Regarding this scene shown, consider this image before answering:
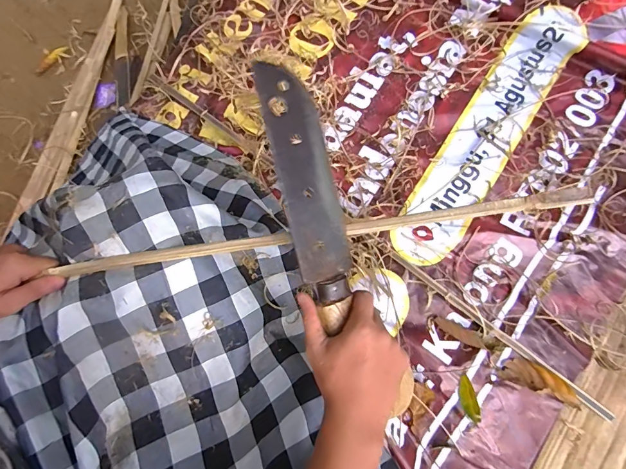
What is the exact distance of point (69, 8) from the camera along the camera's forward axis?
1203 millimetres

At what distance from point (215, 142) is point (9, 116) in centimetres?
100.0

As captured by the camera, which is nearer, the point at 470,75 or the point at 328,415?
the point at 328,415

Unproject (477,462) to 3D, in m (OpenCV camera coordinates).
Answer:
(0.226, 0.314, 0.499)

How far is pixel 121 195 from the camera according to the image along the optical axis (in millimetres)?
400

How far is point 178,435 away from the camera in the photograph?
1.298ft

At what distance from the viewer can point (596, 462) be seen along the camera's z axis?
1.643ft

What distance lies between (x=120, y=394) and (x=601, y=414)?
2.066 ft

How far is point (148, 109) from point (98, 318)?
420mm

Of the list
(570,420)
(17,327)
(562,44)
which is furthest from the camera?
(562,44)

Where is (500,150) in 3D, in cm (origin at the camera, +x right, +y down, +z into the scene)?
(30.5, -13.7, 59.0)

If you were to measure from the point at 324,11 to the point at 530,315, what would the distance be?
1.994 ft

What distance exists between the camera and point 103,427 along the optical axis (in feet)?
1.221

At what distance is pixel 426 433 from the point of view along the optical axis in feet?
1.680

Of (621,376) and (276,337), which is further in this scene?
(621,376)

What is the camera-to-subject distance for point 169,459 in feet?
1.245

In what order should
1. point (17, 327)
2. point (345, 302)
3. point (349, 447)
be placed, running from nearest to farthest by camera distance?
point (349, 447) → point (345, 302) → point (17, 327)

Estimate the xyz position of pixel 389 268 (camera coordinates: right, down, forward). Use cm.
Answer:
(11.6, 5.2, 55.1)

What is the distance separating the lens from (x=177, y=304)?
397 millimetres

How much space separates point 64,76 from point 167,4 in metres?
0.405

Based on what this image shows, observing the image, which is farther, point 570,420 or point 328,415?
point 570,420

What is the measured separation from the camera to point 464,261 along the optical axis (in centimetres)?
56.1

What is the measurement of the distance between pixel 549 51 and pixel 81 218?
0.740 metres
